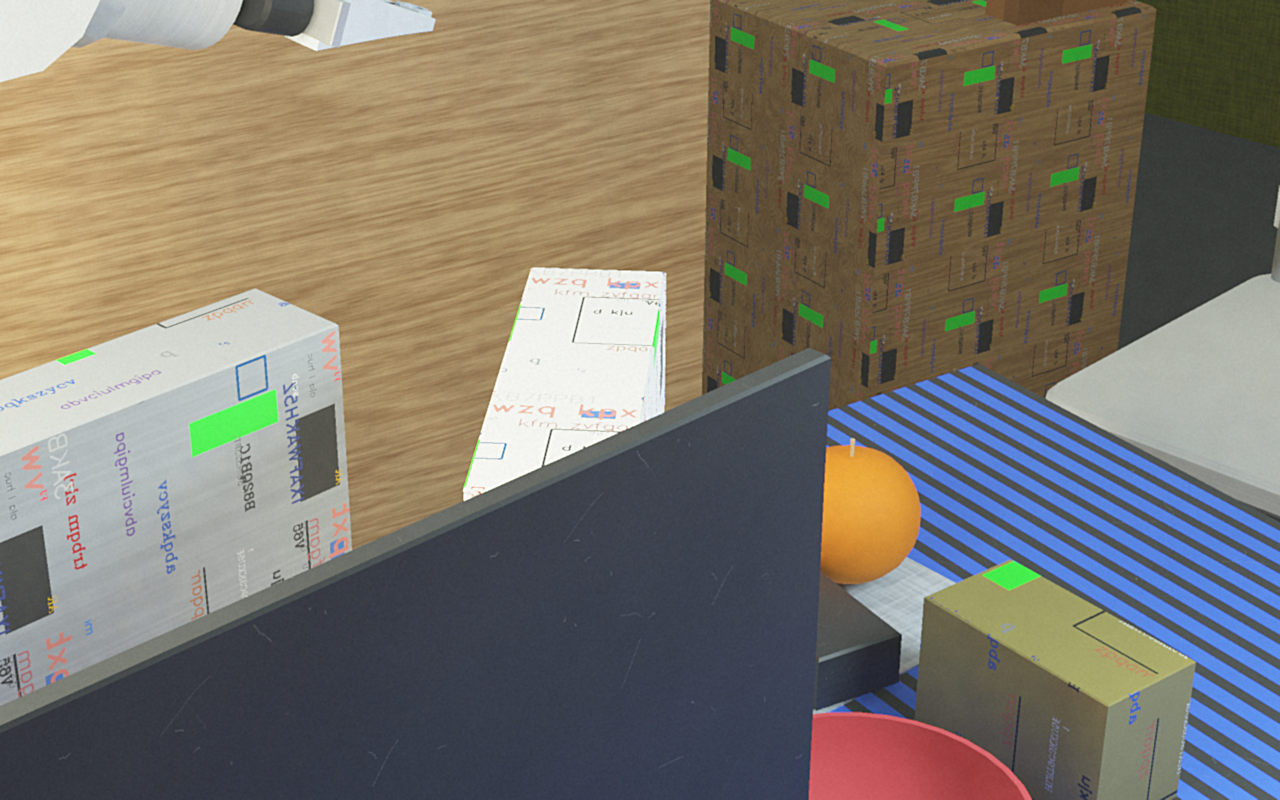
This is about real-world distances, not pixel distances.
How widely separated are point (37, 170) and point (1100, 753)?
2.662 feet

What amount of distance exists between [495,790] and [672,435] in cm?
9.9

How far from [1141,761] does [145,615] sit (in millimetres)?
486

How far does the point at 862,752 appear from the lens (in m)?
1.032

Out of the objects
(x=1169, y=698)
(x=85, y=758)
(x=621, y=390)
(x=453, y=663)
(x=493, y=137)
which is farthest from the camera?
(x=493, y=137)

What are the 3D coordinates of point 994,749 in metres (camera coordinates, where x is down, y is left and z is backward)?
(0.173, -0.175, -1.071)

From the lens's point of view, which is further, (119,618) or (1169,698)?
(1169,698)

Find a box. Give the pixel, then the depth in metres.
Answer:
[1054,688], 1.023 metres

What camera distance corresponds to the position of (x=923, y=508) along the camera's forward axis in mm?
1328

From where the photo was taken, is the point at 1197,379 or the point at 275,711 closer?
the point at 275,711

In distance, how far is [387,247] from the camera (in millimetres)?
1614

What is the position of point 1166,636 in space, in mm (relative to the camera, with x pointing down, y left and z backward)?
(131, -292, -1199)

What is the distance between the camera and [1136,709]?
101.4 centimetres

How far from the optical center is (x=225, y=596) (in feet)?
2.774

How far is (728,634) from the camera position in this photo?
59.0 centimetres

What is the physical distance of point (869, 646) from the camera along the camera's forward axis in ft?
3.704

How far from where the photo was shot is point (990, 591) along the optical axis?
1087 millimetres

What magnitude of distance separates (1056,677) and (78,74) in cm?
77.7
